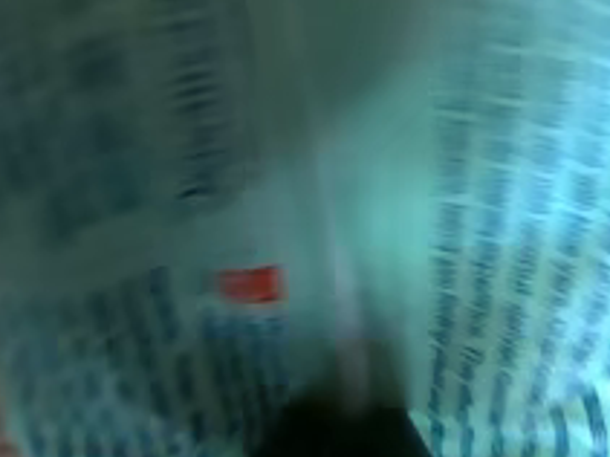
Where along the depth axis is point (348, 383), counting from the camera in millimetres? 87
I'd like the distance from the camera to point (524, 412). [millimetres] 92
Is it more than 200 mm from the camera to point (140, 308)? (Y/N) N
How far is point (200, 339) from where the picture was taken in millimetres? 86
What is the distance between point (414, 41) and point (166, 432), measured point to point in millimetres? 45
